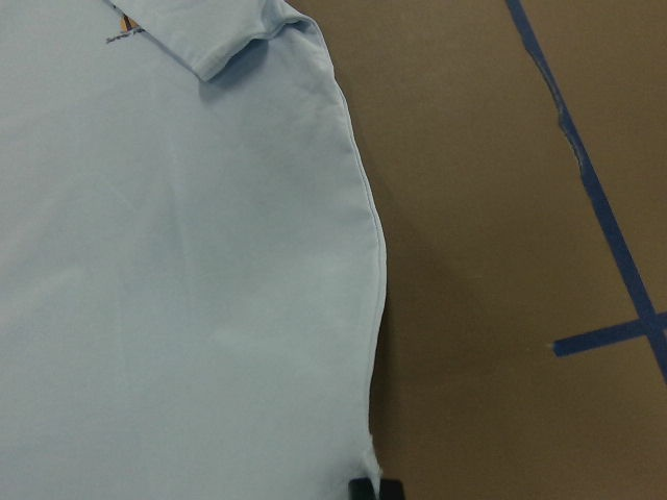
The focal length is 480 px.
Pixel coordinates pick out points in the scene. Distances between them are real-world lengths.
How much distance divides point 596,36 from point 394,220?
19.4 centimetres

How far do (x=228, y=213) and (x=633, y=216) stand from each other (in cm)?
27.4

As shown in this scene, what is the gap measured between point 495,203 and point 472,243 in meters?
0.032

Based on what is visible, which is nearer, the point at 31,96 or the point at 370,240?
the point at 370,240

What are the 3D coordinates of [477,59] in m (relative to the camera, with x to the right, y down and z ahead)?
(0.105, -0.138, 0.353)

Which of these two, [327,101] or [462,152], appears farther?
[327,101]

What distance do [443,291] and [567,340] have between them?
80 millimetres

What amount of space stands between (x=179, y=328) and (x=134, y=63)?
0.771 ft

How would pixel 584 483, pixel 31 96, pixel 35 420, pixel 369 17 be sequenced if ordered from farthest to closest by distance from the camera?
pixel 31 96
pixel 369 17
pixel 35 420
pixel 584 483

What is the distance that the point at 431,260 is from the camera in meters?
0.324

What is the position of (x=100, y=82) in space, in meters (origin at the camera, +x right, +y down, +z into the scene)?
(-0.201, -0.143, 0.414)

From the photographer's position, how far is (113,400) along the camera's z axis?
13.22 inches

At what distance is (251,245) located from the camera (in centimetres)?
34.9

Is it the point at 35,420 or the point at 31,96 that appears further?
the point at 31,96

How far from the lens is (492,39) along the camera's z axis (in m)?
0.355

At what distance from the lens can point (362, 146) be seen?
0.354 metres

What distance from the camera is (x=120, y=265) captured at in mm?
366

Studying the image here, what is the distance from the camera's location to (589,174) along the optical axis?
31.8 cm

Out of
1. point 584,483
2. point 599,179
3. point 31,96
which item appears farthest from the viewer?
point 31,96

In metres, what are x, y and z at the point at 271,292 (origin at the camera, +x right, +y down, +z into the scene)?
(-0.044, 0.030, 0.334)

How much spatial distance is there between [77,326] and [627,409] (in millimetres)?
372

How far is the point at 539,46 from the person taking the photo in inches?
13.66

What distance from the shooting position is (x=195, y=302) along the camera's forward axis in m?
0.346
